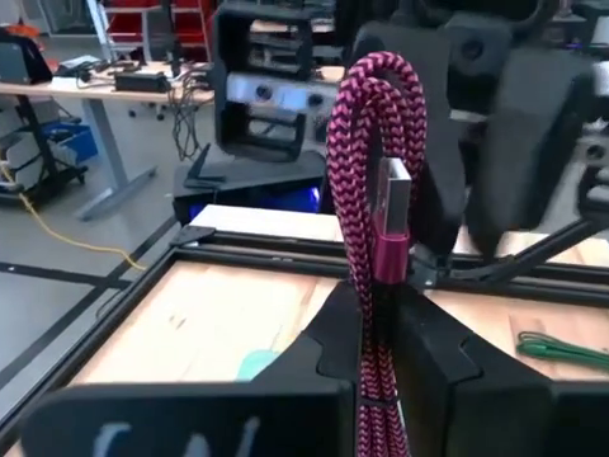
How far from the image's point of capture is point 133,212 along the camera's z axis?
2.730 meters

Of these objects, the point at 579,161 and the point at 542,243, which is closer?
the point at 579,161

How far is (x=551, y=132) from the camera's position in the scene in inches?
4.67

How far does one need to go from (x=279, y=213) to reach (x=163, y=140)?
3398 mm

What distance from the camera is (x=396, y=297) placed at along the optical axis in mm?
92

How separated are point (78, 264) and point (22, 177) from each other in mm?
846

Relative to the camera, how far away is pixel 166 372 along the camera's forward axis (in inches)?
20.31

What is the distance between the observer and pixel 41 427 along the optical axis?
3.7 centimetres

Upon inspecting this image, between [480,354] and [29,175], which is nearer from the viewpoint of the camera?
[480,354]

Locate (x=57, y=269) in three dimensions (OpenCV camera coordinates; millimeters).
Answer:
(-1273, 215, 2231)

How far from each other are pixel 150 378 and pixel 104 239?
218.5 centimetres

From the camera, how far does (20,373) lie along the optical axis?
65.48 inches

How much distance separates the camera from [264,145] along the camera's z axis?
180mm

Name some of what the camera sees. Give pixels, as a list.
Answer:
- magenta braided usb cable (392,258)

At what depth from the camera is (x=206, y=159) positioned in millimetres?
1505

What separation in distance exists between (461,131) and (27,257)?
2.711m

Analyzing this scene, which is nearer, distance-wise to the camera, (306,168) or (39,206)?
(306,168)

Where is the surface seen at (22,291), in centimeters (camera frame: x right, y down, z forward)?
(-136.3, 30.6, 209.8)
